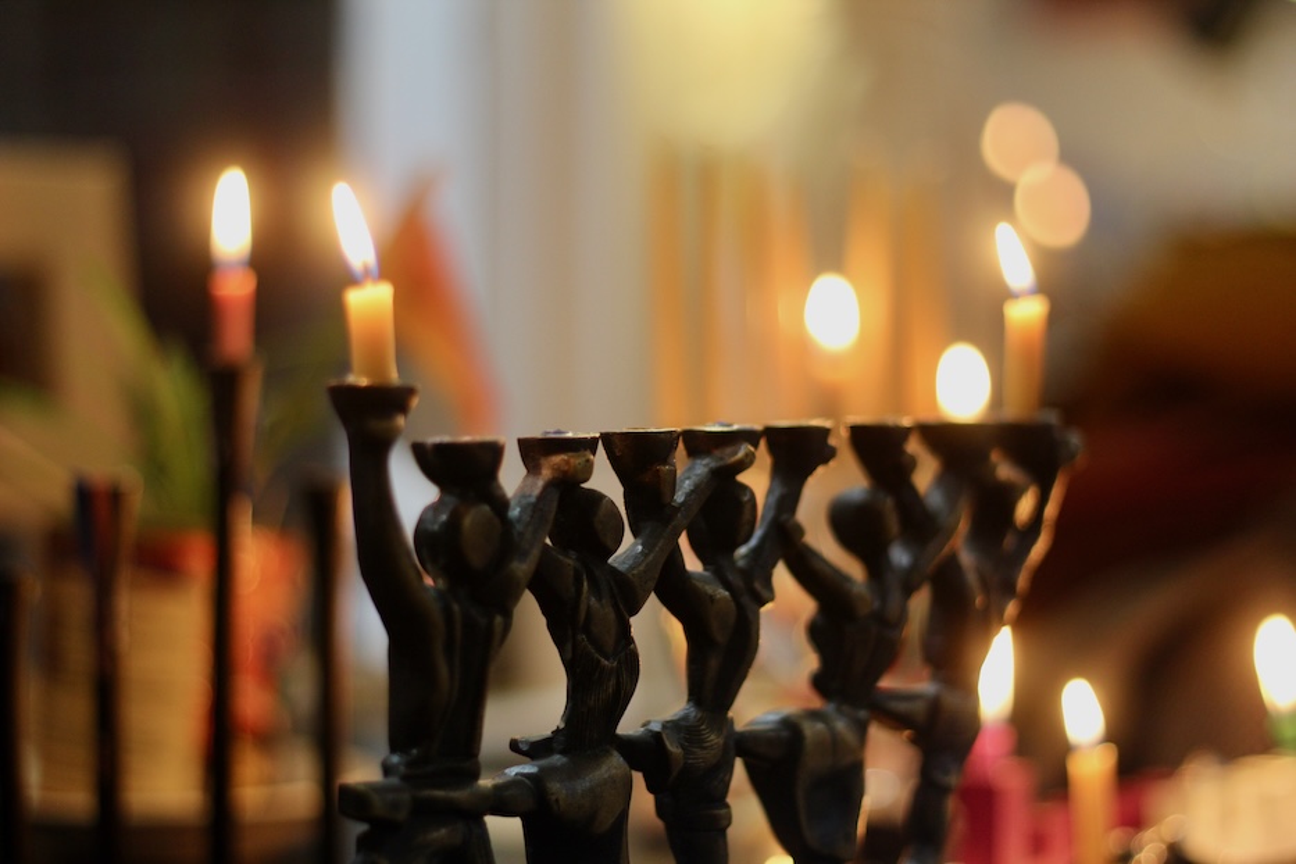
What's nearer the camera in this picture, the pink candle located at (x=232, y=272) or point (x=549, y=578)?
point (x=549, y=578)
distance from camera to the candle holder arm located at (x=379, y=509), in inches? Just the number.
18.5
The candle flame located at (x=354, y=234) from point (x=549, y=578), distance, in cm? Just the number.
8.7
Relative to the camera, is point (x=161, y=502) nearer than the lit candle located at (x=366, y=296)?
No.
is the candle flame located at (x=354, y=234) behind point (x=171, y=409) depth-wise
No.
